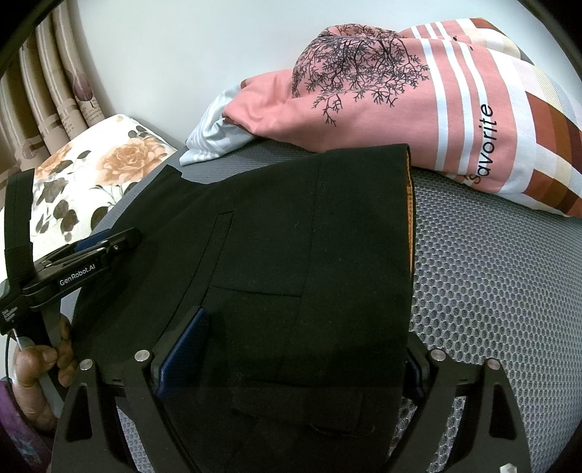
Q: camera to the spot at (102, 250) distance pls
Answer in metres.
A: ~0.128 m
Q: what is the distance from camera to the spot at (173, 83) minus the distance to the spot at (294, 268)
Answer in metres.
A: ~0.282 m
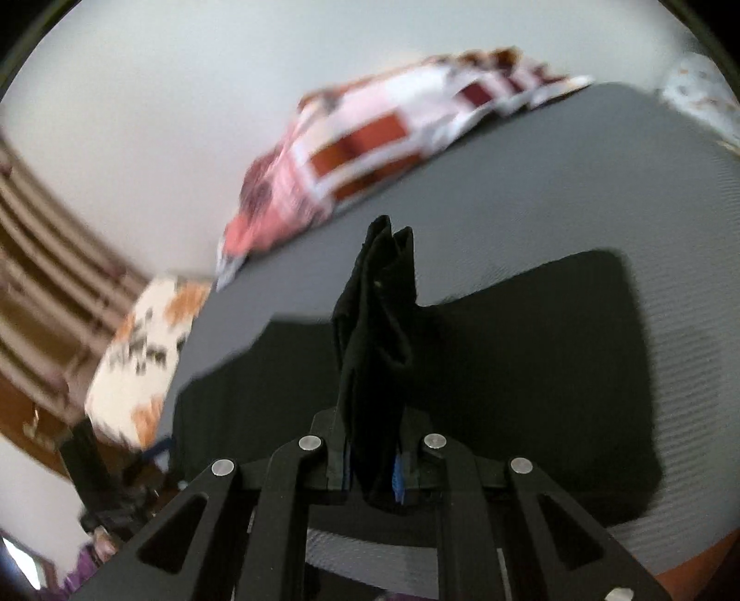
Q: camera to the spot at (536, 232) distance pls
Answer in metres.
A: ~0.192 m
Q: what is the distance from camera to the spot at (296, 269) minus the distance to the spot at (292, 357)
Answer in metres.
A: ~0.141 m
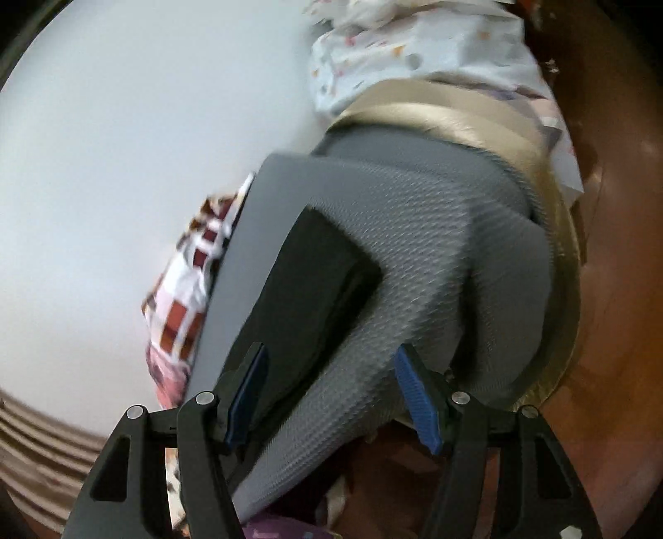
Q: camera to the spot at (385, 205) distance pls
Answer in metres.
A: ~0.156 m
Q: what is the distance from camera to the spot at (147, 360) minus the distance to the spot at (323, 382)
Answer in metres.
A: ~0.562 m
